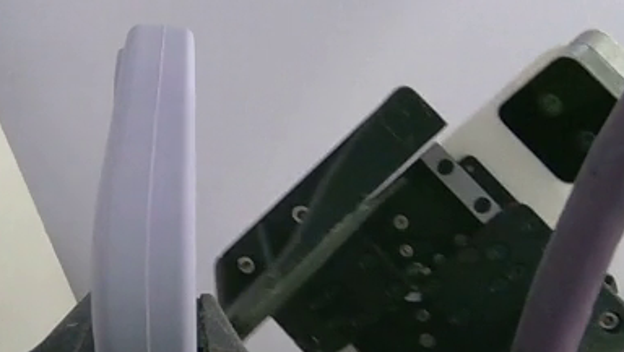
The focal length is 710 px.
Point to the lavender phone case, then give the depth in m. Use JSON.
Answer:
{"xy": [145, 187], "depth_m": 0.087}

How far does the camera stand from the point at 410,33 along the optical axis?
0.792m

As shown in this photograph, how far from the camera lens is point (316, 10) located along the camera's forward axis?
2.528ft

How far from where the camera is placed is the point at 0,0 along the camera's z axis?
722 mm

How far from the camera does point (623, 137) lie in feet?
0.343

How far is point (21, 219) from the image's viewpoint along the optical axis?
69.4cm

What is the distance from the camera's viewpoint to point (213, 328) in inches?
4.55

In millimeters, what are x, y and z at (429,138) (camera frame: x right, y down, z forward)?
(41, -13, 266)

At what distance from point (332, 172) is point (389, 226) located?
40 mm

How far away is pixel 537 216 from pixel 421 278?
0.047m

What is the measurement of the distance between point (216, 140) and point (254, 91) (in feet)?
0.223

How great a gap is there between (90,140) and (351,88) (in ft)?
0.972

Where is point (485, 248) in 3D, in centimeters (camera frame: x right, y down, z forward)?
(6.3, 2.8, 27.7)

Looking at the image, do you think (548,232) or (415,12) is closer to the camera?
(548,232)

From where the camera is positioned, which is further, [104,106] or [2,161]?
[104,106]

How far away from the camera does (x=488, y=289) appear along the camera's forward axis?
0.277 metres

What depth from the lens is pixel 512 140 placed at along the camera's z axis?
0.947ft

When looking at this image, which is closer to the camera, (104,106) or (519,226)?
(519,226)
